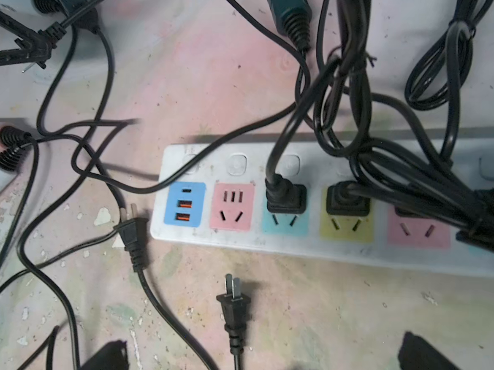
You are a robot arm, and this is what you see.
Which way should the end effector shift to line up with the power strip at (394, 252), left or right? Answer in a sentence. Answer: The answer is right.
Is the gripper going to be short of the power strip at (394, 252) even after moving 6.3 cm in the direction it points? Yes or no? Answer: yes
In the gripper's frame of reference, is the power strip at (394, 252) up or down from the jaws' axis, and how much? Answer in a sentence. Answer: It's 2.4 cm down.
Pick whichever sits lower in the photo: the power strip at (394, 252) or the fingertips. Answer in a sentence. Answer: The fingertips are lower in the photo.
